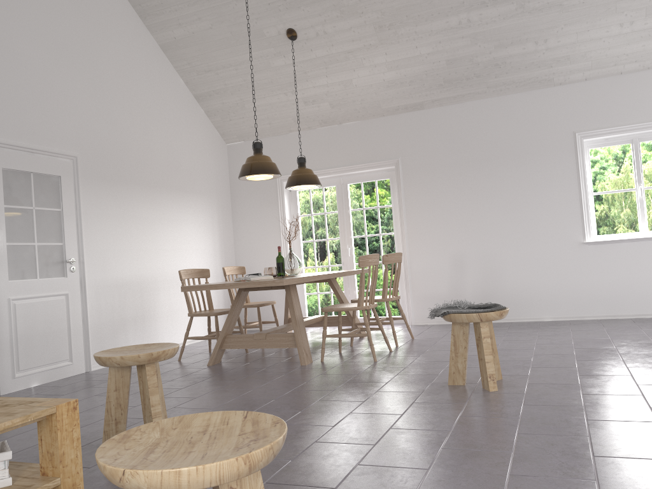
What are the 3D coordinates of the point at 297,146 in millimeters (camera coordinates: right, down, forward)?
(-381, -1314, 7593)

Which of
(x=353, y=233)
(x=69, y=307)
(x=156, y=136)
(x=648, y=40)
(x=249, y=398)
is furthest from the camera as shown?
(x=353, y=233)

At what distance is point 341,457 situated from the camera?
247cm

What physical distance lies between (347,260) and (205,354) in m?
2.43

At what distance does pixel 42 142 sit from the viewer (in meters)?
5.09

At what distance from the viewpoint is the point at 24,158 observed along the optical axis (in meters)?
4.91

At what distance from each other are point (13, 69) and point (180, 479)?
16.0 ft

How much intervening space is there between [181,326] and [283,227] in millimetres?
1924

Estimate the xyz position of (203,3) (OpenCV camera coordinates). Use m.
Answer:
(-1.35, -2.65, 6.20)

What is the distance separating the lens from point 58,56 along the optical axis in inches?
210

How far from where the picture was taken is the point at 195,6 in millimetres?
6247

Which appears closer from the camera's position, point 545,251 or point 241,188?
point 545,251

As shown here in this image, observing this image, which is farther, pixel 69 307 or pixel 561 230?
pixel 561 230

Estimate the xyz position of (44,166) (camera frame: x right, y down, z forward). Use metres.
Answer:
(-2.54, -0.70, 5.10)

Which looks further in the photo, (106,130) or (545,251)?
(545,251)

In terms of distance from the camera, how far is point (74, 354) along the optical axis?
17.1 feet

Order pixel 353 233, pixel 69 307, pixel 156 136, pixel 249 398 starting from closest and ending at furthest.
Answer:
pixel 249 398 → pixel 69 307 → pixel 156 136 → pixel 353 233

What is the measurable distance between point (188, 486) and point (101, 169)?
204 inches

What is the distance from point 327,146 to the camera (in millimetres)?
7429

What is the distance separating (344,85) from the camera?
6.83 metres

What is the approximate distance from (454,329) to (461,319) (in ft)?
0.68

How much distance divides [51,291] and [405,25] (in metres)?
4.43

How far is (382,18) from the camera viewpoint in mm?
6011
